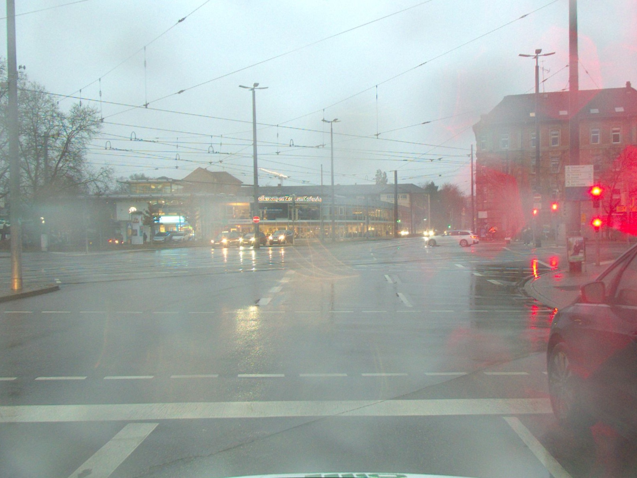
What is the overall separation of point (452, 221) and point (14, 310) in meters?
54.6

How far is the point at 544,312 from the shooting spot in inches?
1908

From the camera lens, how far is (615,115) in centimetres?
1003

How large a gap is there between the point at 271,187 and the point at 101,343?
4855 cm

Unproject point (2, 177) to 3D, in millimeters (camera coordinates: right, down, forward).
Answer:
(-33911, -6283, 69139)

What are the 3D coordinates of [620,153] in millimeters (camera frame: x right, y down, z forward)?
(4751, -1274, 10090)

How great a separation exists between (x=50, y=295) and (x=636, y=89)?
520 inches

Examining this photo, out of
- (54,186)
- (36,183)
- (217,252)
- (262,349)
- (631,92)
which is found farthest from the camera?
(36,183)

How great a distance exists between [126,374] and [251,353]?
1.72 m

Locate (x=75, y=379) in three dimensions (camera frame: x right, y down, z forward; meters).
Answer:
(-2.56, 1.40, 6.79)

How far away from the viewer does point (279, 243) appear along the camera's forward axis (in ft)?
188

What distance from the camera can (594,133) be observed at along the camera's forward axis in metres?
10.2

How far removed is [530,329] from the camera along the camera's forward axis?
160ft

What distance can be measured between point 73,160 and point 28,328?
69.5 m

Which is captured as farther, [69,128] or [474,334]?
[69,128]

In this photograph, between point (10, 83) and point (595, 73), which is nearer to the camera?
point (595, 73)

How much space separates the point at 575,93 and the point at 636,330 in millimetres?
7076

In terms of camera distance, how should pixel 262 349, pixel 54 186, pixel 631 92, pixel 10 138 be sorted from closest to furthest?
pixel 262 349
pixel 631 92
pixel 10 138
pixel 54 186

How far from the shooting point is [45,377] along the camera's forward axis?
689cm

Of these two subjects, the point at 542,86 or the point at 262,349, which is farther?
the point at 542,86

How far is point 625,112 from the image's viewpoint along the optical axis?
9.98 metres

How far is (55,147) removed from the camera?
231 ft

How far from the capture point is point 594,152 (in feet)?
33.5
